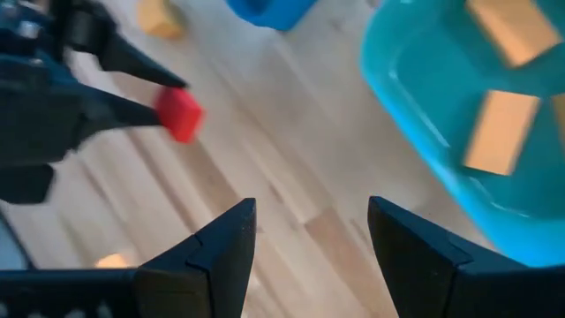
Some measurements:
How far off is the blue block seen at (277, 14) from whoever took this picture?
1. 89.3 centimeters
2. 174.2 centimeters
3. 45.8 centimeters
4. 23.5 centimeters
4.
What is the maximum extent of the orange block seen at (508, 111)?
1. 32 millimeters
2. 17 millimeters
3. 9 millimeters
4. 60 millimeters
4.
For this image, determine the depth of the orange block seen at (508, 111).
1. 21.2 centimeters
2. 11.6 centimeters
1.
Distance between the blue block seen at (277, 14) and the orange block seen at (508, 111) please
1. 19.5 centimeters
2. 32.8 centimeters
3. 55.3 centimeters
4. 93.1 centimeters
1.
